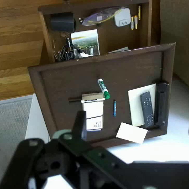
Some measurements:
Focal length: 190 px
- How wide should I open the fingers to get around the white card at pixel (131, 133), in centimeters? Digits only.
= 7.2
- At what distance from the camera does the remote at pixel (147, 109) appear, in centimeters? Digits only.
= 77.7
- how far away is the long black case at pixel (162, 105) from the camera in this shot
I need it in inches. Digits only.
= 30.4
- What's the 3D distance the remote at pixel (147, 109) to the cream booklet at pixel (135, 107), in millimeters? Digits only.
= 48
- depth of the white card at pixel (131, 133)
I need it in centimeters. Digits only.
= 85.3
